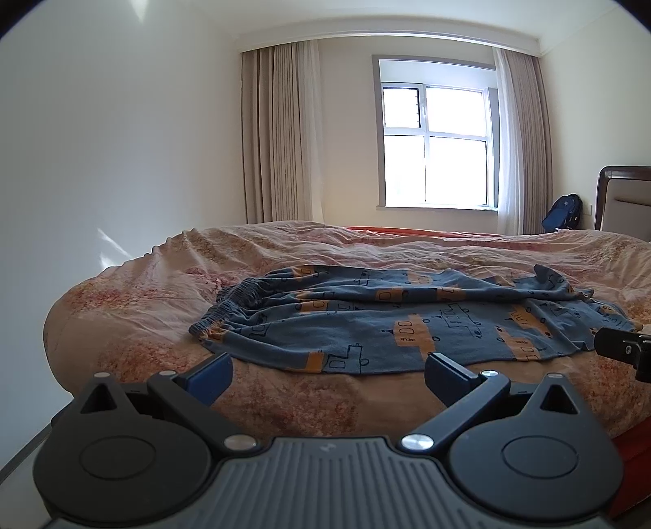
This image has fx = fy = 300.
**What's the depth of the spot at (257, 140) in this frame? Roughly is fine.**
About 271 centimeters from the camera.

**From the camera's point of view, how much farther is the blue backpack @ (563, 212) than the spot at (91, 146)? Roughly is fine.**
About 99 centimeters.

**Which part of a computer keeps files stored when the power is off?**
The storage drive

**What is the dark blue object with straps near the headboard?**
A backpack

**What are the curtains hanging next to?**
The window

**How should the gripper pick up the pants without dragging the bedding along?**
Pinch only a raised fold of the pants' fabric and lift it slowly straight up.

